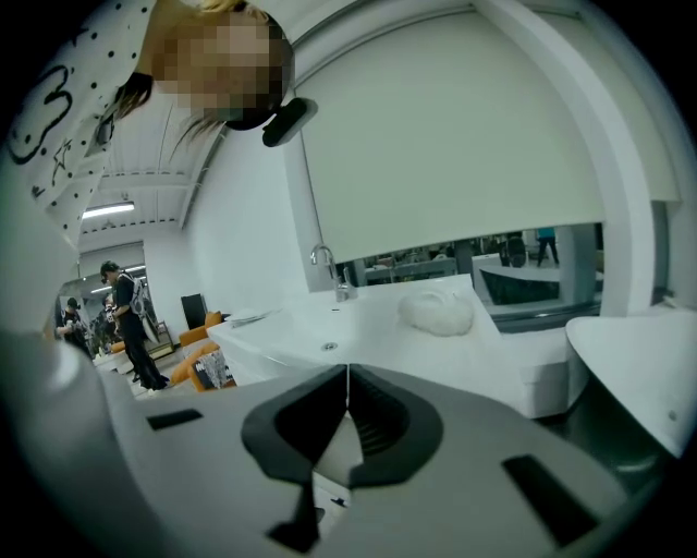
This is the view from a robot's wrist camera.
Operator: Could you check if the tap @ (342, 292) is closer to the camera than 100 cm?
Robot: Yes.
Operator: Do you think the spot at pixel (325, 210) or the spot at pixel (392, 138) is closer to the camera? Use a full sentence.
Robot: Weighing the spot at pixel (325, 210) against the spot at pixel (392, 138) for camera distance, the nearer is the spot at pixel (392, 138).
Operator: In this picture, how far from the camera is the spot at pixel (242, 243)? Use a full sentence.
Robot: Seen from the camera, the spot at pixel (242, 243) lies at a depth of 121.5 cm.
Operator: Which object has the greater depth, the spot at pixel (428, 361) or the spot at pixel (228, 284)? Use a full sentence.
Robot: For the spot at pixel (428, 361) versus the spot at pixel (228, 284), the deeper object is the spot at pixel (228, 284).
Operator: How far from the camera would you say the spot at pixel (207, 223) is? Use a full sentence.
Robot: Looking through the camera, the spot at pixel (207, 223) is about 169.8 cm away.
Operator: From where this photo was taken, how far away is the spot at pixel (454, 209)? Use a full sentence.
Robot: The image puts the spot at pixel (454, 209) at a depth of 62.0 cm.
